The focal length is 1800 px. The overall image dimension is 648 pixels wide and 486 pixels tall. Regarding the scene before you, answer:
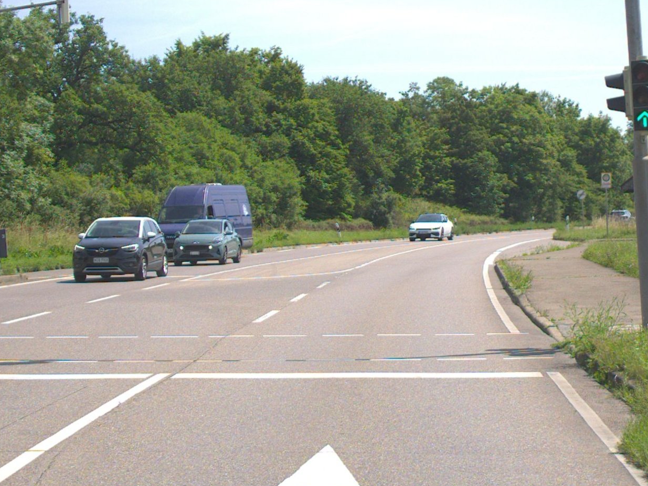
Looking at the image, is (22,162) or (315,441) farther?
(22,162)

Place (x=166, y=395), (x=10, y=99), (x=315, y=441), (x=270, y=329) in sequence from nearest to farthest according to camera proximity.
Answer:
(x=315, y=441), (x=166, y=395), (x=270, y=329), (x=10, y=99)

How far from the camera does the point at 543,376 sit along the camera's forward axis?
1677cm

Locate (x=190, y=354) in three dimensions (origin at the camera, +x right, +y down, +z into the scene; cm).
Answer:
(-147, 122, 1977)

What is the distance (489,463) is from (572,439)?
134cm

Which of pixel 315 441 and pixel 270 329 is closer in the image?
pixel 315 441

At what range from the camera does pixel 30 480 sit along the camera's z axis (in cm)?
1035

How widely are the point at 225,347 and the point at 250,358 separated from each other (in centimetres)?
181

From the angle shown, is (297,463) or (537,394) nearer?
(297,463)

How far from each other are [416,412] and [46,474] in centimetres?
396

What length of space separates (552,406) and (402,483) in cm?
419

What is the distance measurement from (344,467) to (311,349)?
370 inches

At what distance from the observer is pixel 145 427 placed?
506 inches

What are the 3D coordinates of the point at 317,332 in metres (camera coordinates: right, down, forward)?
(-0.08, 1.15, 23.26)

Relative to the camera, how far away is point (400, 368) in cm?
1780

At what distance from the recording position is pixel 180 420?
525 inches

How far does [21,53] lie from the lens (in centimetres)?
7865

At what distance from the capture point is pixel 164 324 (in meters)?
25.0

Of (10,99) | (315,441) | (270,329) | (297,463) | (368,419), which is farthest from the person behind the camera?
(10,99)

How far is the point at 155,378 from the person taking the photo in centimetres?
1682

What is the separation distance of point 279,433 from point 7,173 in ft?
221

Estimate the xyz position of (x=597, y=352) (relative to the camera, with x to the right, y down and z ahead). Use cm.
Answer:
(272, 108, 1782)

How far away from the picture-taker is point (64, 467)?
10850 millimetres
